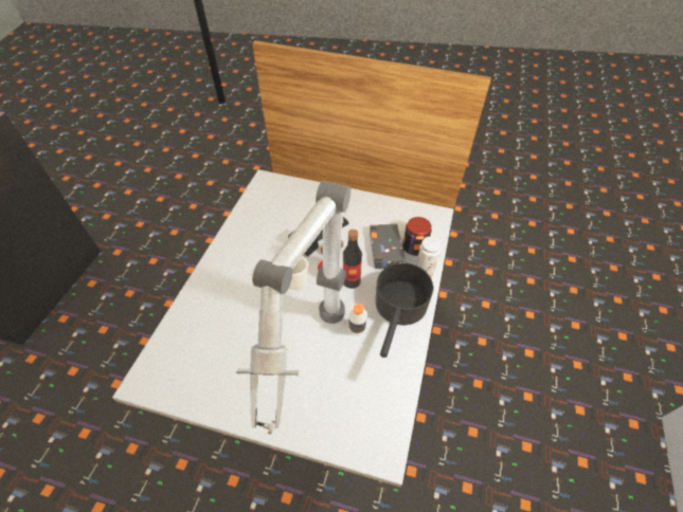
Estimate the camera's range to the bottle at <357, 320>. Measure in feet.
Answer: 3.9ft.
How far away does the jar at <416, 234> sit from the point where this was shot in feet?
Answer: 4.5ft.
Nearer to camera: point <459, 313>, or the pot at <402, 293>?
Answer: The pot at <402, 293>.
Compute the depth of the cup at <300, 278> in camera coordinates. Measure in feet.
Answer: 4.3ft.
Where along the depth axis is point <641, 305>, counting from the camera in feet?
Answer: 7.1ft.
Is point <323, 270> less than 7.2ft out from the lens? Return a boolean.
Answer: True
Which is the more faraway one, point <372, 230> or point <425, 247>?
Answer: Point <372, 230>.
